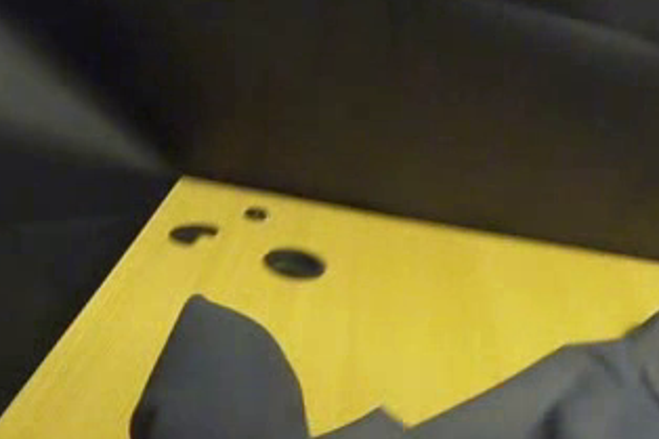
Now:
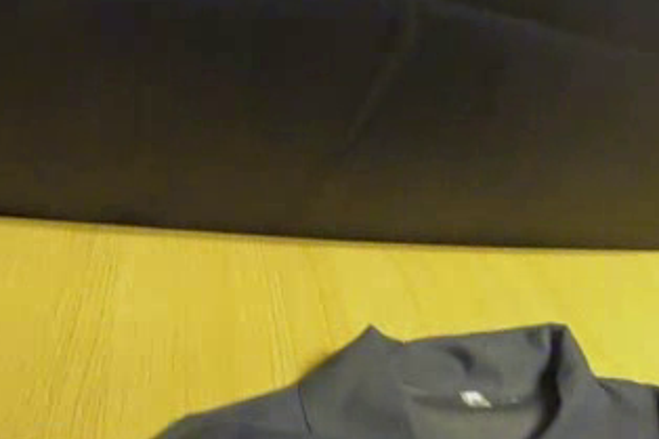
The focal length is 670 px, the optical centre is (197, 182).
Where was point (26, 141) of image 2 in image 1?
[440, 148]
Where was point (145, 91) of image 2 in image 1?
[542, 118]
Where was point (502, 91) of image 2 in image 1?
out of view
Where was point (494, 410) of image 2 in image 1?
out of view
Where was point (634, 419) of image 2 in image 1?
out of view
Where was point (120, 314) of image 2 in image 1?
[498, 286]
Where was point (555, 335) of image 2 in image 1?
out of view
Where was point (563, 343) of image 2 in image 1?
out of view
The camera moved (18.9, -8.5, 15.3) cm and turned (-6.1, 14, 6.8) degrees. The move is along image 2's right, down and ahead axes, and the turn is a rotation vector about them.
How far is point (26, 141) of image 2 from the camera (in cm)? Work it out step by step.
Match in image 1: (440, 148)
Lens distortion: too large to triangulate
Depth: about 46.7 cm
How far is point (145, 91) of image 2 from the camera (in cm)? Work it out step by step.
Match in image 1: (542, 118)
Lens distortion: too large to triangulate
Depth: about 43.1 cm
